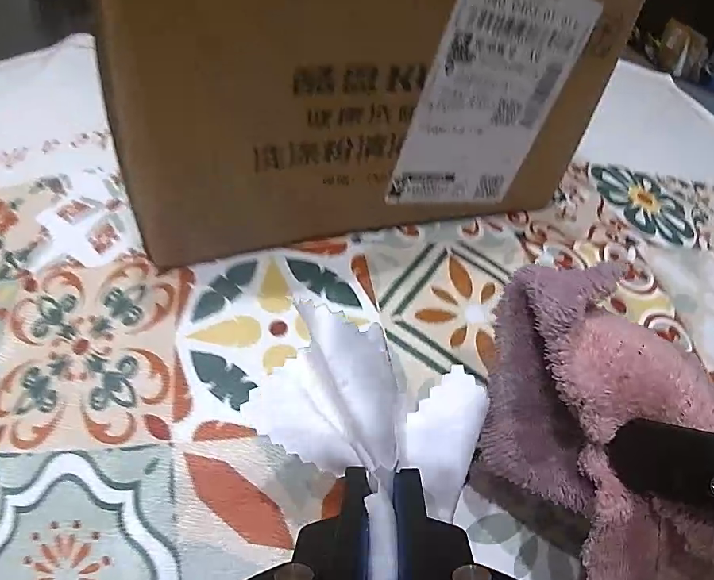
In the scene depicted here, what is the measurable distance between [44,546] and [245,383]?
0.344 feet

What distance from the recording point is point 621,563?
10.6 centimetres

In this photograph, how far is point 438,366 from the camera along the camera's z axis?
0.665 feet

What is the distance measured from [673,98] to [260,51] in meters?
0.614

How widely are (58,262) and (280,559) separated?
18.6 cm

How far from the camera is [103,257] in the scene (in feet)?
0.744

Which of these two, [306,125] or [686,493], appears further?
[306,125]

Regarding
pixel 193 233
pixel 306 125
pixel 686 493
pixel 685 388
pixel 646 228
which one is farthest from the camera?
pixel 646 228

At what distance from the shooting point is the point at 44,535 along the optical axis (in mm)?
136

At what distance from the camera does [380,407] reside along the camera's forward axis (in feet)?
0.410

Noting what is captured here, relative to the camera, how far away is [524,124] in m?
0.222

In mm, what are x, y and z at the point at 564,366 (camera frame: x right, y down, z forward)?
(56, 19, 122)

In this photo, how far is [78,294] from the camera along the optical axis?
0.210 m

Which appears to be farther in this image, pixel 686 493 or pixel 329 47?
pixel 329 47

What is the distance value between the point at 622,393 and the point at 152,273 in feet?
0.667

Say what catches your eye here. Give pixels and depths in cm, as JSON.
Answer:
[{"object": "box", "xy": [340, 106], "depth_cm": 18.5}, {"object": "white cloth", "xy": [364, 392], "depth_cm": 12.6}]

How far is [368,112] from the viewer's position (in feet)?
0.629

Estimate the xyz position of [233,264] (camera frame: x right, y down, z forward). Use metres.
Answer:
(-0.059, -0.013, 0.229)
